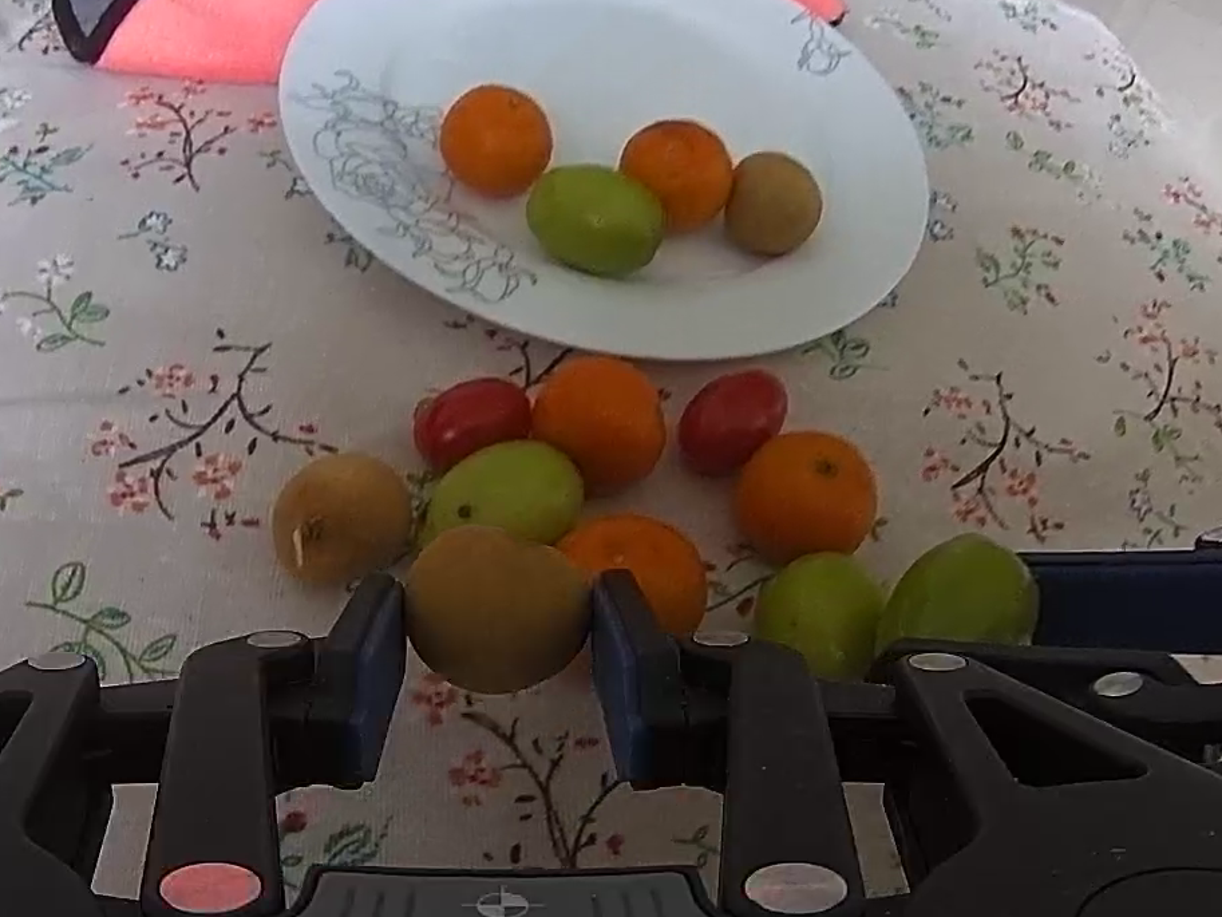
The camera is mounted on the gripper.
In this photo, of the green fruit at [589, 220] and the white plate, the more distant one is the white plate.
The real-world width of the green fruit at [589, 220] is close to 0.04 m.
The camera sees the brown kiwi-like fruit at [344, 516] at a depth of 0.19 m.
